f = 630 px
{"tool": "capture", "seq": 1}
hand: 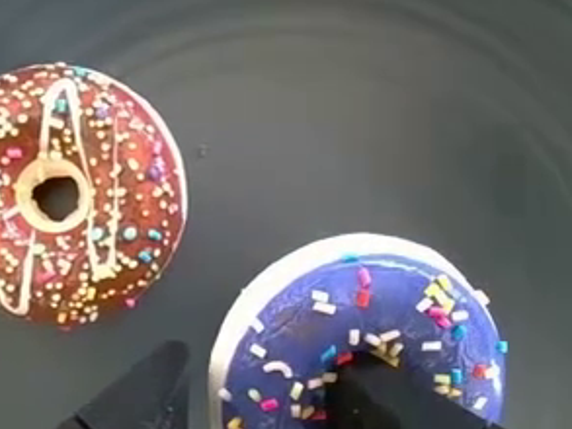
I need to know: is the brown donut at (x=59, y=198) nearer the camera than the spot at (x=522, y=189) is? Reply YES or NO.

YES

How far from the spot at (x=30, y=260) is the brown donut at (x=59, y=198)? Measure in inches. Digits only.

0.6

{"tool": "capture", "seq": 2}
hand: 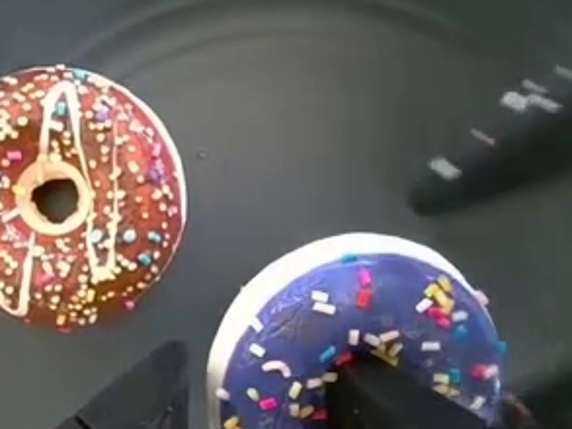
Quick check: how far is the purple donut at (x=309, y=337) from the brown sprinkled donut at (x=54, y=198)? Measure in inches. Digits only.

2.2

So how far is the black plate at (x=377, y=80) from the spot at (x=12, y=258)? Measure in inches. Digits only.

3.3

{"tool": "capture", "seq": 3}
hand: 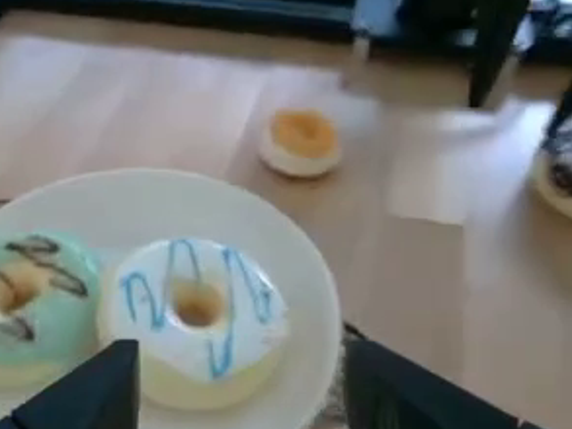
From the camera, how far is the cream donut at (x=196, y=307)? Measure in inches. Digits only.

10.6

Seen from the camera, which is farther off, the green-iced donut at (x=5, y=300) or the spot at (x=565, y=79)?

spot at (x=565, y=79)

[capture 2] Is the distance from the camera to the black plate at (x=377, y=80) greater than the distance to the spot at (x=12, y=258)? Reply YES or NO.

YES

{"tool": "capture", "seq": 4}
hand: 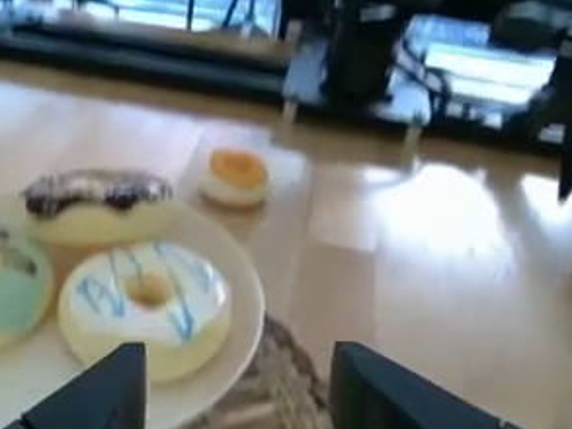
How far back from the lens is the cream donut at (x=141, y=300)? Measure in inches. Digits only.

11.4

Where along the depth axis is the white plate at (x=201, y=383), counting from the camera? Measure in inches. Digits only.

10.9

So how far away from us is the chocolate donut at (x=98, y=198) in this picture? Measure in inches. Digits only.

12.0

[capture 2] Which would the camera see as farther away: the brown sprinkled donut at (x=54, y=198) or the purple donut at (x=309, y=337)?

brown sprinkled donut

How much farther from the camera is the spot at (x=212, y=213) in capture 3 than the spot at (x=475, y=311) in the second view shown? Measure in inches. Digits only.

9.4

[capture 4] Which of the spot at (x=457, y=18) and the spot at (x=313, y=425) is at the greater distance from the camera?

spot at (x=457, y=18)

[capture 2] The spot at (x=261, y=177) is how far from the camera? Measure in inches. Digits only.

5.3

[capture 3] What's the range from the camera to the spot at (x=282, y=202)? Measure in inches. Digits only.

15.1

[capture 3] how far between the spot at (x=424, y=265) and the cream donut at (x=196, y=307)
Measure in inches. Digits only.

5.5

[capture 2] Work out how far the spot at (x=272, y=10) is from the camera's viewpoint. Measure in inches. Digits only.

5.2

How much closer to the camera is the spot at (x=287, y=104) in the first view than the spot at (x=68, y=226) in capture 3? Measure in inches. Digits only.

7.7

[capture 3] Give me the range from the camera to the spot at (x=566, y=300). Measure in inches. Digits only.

13.5

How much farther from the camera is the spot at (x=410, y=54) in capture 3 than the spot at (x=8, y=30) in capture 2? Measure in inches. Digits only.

15.8

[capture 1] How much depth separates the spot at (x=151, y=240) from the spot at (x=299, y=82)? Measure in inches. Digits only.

1.0

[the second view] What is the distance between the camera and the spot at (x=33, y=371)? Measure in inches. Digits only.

4.7

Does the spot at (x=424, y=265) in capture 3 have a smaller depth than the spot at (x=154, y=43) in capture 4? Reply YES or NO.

YES

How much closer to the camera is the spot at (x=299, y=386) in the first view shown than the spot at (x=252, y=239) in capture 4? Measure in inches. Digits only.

12.5

